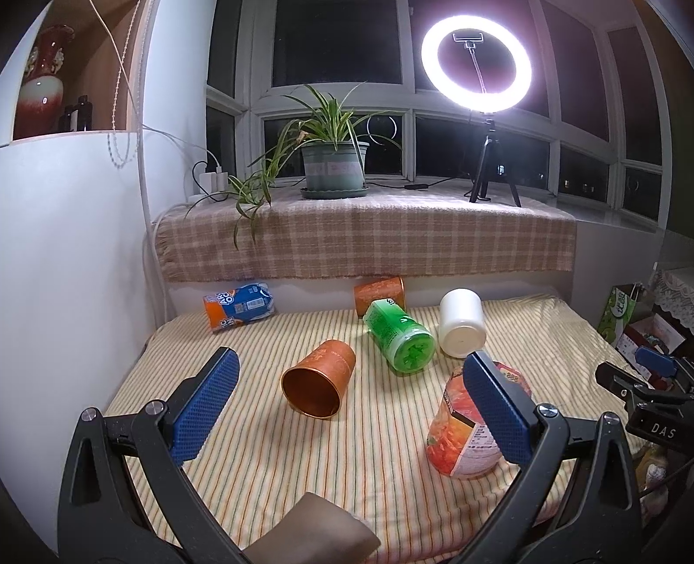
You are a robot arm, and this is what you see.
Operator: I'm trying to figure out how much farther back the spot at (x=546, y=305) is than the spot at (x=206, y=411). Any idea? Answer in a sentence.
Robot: From the camera, the spot at (x=546, y=305) is more distant than the spot at (x=206, y=411) by 0.371m.
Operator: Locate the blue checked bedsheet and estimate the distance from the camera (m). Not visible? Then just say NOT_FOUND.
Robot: NOT_FOUND
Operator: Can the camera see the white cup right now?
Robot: Yes
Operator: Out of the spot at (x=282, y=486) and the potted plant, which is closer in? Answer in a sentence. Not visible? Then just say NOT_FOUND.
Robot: Weighing the spot at (x=282, y=486) against the potted plant for camera distance, the nearer is the spot at (x=282, y=486).
